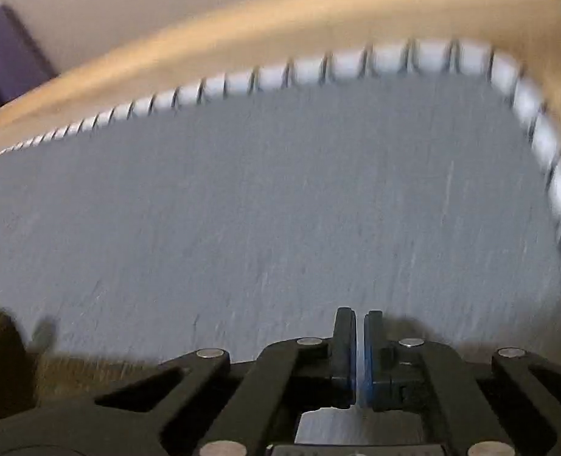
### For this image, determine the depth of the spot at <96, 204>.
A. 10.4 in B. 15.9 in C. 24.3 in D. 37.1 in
B. 15.9 in

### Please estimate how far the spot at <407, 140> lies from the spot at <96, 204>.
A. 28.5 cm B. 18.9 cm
A. 28.5 cm

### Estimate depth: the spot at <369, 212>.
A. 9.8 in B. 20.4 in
A. 9.8 in

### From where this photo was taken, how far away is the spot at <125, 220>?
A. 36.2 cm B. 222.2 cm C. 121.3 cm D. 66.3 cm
A. 36.2 cm

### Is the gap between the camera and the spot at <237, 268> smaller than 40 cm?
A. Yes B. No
A. Yes

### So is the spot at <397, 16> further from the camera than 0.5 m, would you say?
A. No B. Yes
A. No

